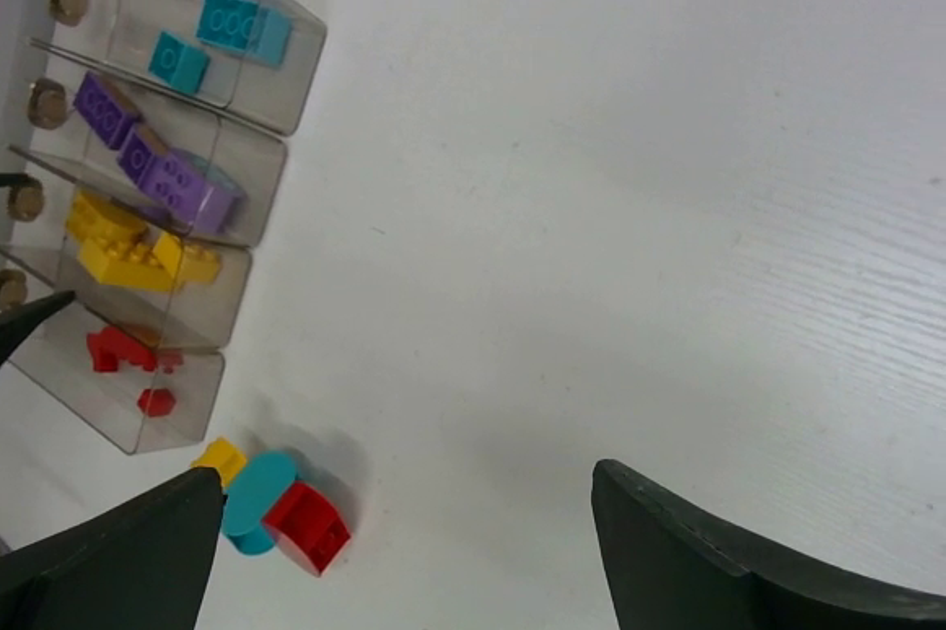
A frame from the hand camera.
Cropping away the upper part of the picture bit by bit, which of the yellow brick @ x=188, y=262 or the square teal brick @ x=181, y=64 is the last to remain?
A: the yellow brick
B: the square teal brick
A
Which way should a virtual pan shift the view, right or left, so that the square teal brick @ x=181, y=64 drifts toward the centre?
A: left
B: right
A
